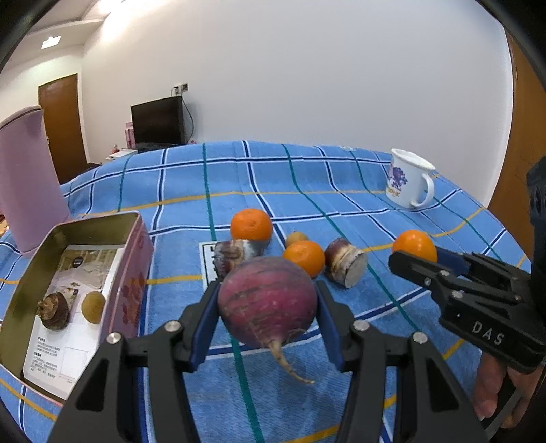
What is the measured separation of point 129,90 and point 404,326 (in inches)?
111.40

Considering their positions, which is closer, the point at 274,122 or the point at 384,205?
the point at 384,205

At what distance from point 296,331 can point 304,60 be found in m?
1.450

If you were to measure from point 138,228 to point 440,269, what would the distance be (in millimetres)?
253

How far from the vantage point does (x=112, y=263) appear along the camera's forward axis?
18.8 cm

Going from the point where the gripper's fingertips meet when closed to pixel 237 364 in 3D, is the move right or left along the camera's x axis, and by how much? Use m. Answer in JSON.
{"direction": "left", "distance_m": 0.021}

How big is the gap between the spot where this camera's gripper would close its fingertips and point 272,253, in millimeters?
95

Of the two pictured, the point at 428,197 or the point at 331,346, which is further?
the point at 428,197

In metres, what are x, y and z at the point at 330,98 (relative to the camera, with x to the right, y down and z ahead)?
(0.390, -0.828, 1.051)

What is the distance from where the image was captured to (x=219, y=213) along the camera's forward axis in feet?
0.928

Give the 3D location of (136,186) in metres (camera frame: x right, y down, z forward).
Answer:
(-0.222, -0.080, 0.298)

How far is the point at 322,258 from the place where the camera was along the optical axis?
191mm

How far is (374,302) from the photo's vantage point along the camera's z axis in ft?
0.568

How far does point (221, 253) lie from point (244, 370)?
9.5 centimetres

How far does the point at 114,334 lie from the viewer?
0.207 feet

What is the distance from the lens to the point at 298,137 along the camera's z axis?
1.283 meters

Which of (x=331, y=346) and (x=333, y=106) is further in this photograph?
(x=333, y=106)

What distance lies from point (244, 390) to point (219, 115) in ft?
5.563

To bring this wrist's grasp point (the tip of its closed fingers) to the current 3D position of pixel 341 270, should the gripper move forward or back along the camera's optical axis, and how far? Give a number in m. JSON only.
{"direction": "forward", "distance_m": 0.048}

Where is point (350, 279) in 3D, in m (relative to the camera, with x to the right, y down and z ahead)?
(0.079, 0.043, 0.182)

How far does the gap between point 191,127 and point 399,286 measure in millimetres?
1858

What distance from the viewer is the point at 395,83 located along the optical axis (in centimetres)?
81.1

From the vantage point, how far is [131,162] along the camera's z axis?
1.041 ft

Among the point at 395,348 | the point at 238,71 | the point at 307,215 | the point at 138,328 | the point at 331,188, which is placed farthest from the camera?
the point at 238,71

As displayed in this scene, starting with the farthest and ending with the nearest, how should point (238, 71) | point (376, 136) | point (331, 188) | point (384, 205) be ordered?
1. point (238, 71)
2. point (376, 136)
3. point (331, 188)
4. point (384, 205)

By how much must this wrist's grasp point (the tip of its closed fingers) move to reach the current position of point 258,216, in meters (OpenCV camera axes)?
(-0.009, -0.053, 0.092)

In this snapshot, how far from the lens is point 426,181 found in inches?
11.25
